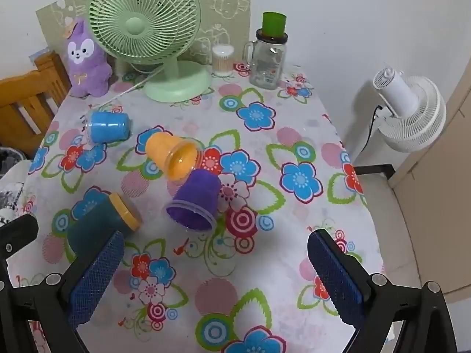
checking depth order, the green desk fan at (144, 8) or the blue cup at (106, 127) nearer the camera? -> the green desk fan
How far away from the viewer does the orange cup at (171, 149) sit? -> 33.7 cm
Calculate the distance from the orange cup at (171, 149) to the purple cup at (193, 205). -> 10.1 cm
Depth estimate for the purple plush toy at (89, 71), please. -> 48.0 cm
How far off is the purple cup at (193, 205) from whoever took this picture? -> 28.2 cm
